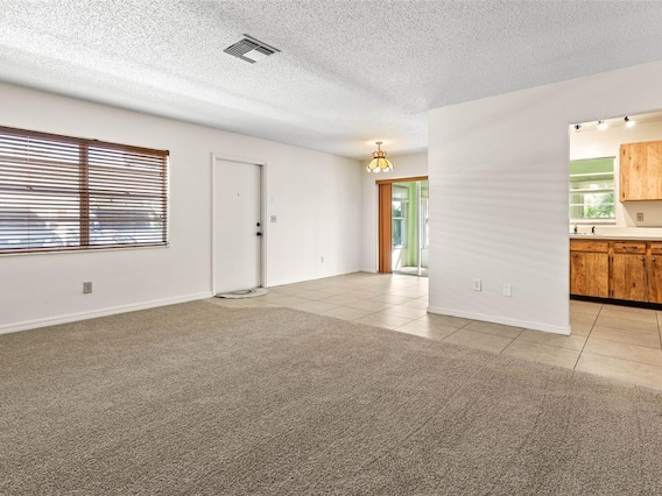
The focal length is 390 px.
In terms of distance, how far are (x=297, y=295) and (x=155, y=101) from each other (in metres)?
3.12

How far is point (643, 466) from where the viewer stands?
66.4 inches

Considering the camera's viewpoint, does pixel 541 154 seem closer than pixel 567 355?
No

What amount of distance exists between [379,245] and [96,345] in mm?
5903

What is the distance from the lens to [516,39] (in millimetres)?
2898

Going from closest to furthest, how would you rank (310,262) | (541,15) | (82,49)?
(541,15) → (82,49) → (310,262)

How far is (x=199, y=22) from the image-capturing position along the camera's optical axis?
104 inches

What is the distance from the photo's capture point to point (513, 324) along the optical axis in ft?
13.3

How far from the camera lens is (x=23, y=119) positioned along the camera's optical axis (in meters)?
3.89

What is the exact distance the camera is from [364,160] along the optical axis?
27.4ft

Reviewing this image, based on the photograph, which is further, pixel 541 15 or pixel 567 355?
pixel 567 355

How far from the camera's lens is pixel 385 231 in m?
8.33

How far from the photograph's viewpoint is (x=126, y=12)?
2.52 metres

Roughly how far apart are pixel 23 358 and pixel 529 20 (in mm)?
4492

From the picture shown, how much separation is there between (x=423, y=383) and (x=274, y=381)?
3.24 feet

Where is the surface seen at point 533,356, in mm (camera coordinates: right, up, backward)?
(1604, -865, -3114)

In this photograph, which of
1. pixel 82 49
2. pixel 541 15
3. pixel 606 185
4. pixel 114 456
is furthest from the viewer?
pixel 606 185

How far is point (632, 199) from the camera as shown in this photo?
5350mm

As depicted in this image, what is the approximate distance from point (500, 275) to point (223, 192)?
3.94 m

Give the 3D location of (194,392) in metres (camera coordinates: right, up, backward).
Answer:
(-0.86, -0.91, -2.44)

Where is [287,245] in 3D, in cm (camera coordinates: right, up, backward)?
(-77, 5, -685)

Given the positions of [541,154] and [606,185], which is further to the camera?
[606,185]

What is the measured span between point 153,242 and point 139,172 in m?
0.89
